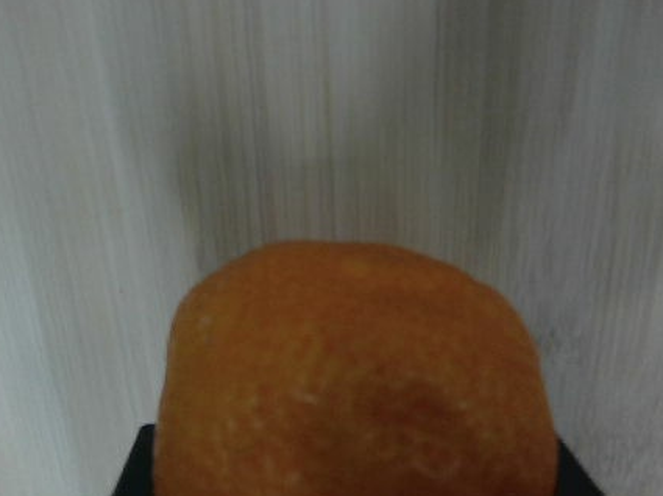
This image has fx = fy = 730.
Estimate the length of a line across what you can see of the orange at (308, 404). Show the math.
Actual span: about 6.9 cm
Edges: (161, 404), (546, 404)
Apparent span = 546 - 161 = 385 px
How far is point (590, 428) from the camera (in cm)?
19.5
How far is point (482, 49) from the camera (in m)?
0.16
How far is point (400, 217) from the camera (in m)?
0.17
